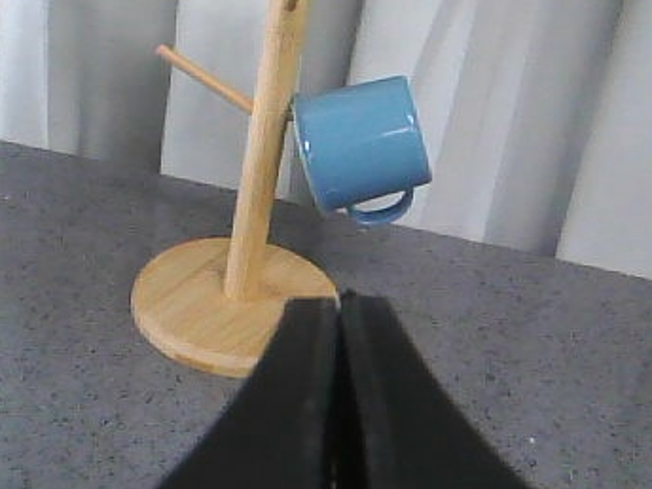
Prompt: please estimate depth for pixel (535, 228)
Response: Approximately 71.1 cm.

Prompt: Estimate the distance between the camera and pixel (522, 80).
Response: 63.7 cm.

Prompt: Guess how far pixel (626, 217) is from the lens.
Response: Close to 67.7 cm.

Prompt: How far away does pixel (192, 179) sit from the point where this was shot?
Response: 72.0 cm or so.

